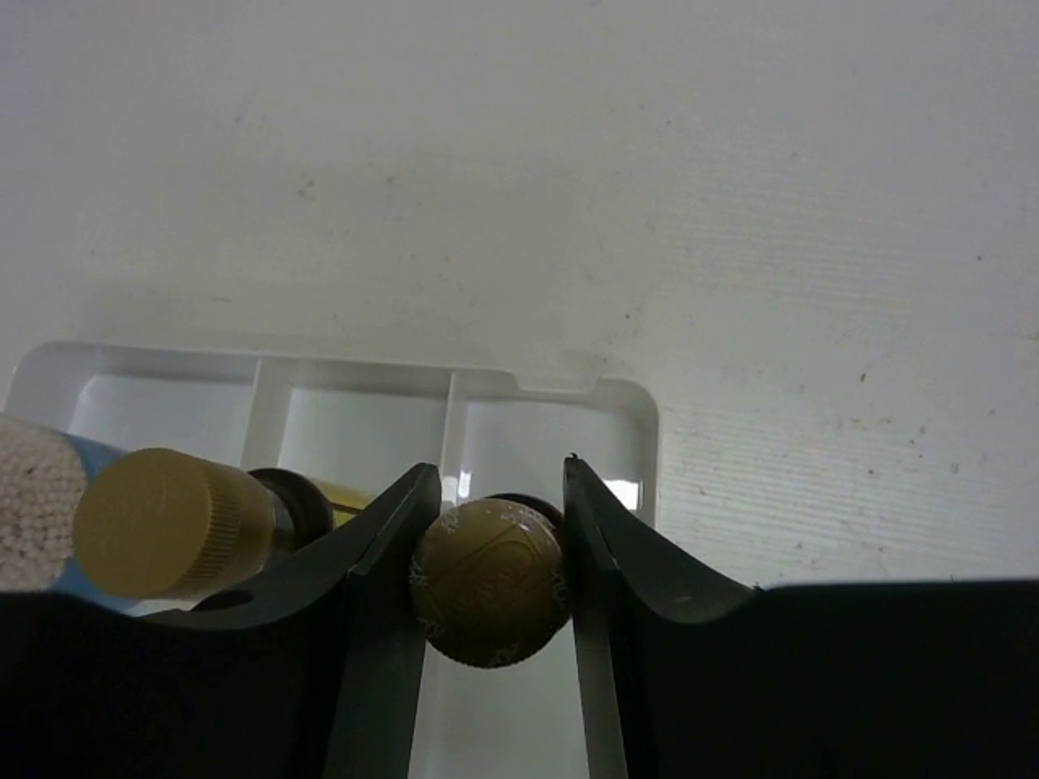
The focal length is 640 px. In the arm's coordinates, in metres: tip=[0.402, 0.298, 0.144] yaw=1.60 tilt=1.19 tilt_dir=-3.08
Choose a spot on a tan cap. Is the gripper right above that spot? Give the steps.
Tan cap: at (489, 581)
Going straight down, the gripper lands at: (536, 533)
Gap right in the picture ≈ 0.002 m
Gap up in the picture ≈ -0.025 m
Picture right, in the arm's axes = (cos(yaw), sin(yaw)) = (cos(1.60), sin(1.60)) = (-0.029, 1.000)
Picture up, in the arm's axes = (-sin(yaw), cos(yaw)) = (-1.000, -0.029)
Move = gap right × picture right + gap up × picture up = 0.002 × (-0.029, 1.000) + (-0.025) × (-1.000, -0.029) = (0.025, 0.003) m
Target = tip + move = (0.402, 0.298) + (0.025, 0.003) = (0.427, 0.301) m
Distance to move = √(0.025² + 0.003²) = 0.025 m
Lined up (within 0.02 m)? 0.025 ≥ 0.02, so no
